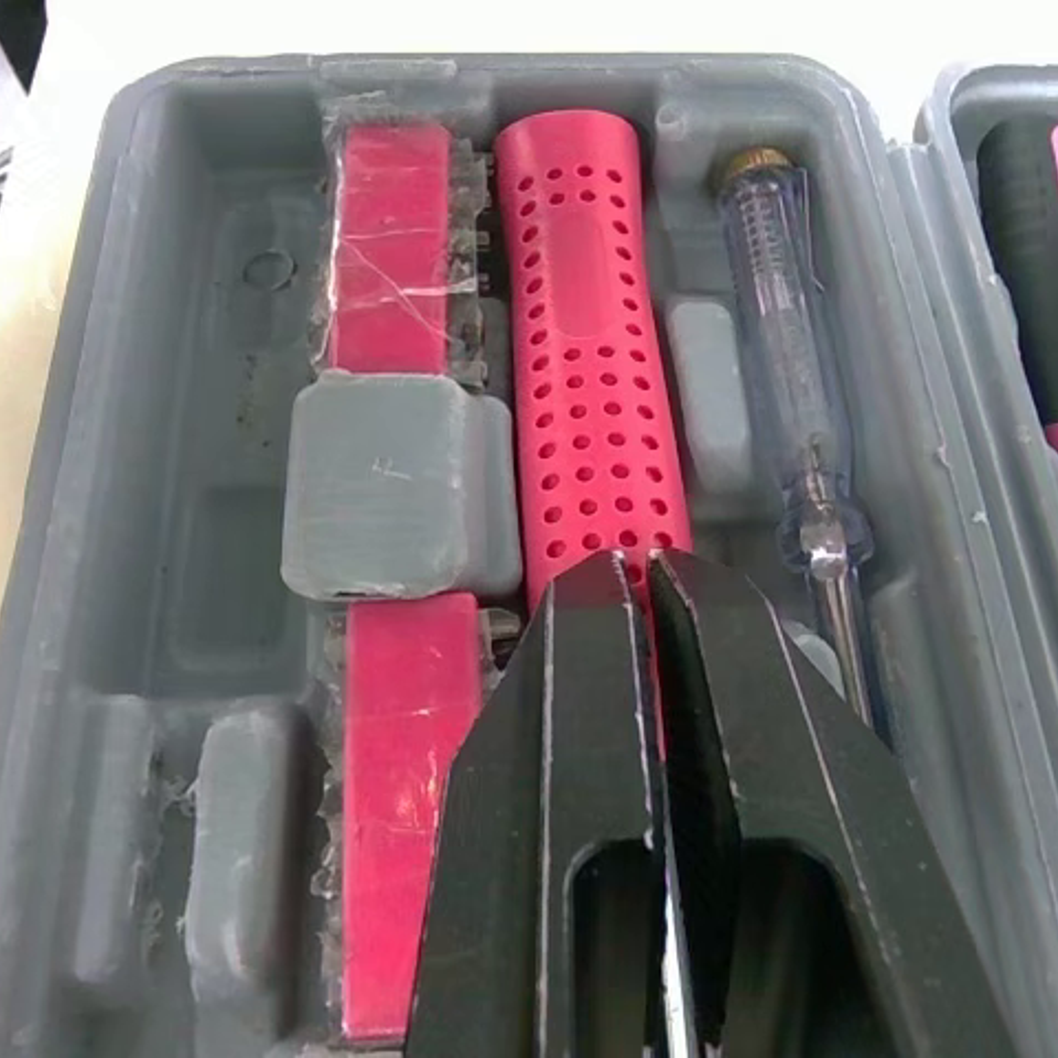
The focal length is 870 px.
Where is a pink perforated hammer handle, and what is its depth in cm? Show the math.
Location: (594, 331)
Opposite edges: (514, 362), (657, 352)
Size in pixels = sqrt((657 - 514)**2 + (362 - 352)**2) = 143 px
Physical size ~ 2.0 cm
Depth = focal length * physical size / size in pixels = 870 * 2.0 / 143 = 12.2 cm
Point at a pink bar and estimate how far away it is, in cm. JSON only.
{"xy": [395, 223], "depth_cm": 12.1}
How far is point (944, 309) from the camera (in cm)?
11.8
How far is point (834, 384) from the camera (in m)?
0.120
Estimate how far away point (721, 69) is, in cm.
13.1
